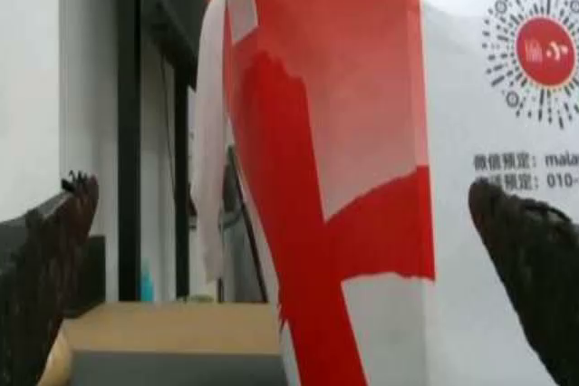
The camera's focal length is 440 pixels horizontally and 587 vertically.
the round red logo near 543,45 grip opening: 0.023 meters.
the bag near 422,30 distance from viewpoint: 0.179 meters.
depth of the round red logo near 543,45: 0.173 meters.
